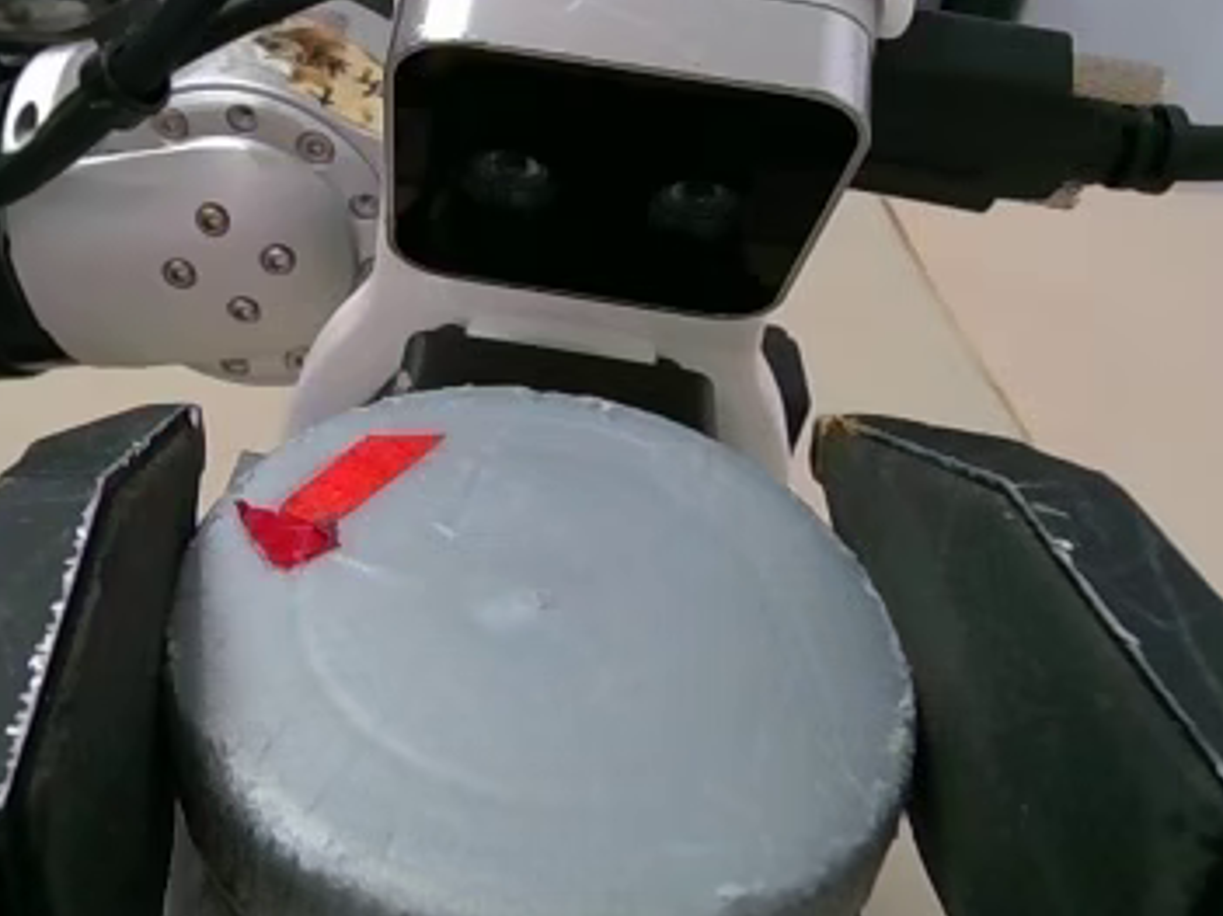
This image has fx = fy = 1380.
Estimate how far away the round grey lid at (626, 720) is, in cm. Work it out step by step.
True span: about 4.2 cm
Edge pixels: (179, 720), (911, 720)
Span in the image = 911 - 179 = 732 px
Distance = focal length * true span / span in the image = 1380 * 4.2 / 732 = 7.9 cm
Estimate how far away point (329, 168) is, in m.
0.22
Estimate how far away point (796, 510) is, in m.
0.09
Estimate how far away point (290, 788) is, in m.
0.07
